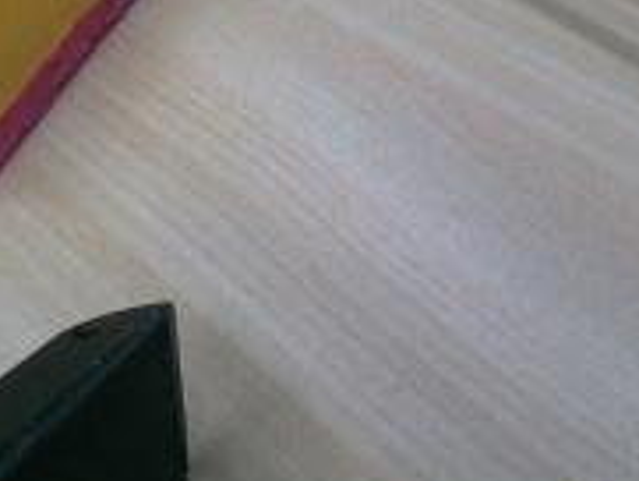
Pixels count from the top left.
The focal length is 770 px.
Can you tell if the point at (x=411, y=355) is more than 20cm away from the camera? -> no
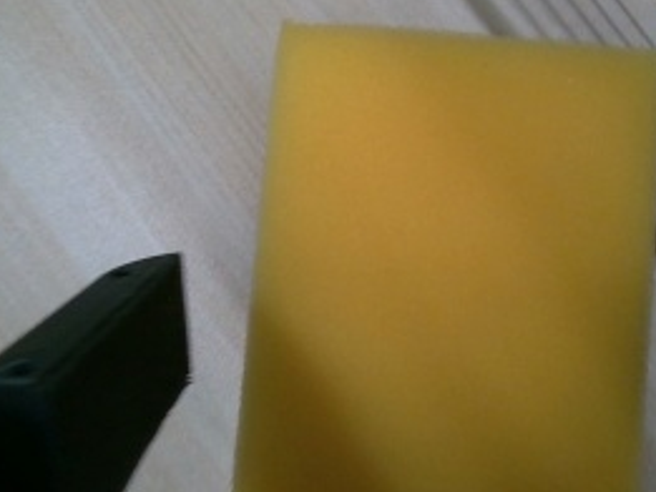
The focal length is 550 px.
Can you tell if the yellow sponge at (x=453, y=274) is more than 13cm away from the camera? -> no
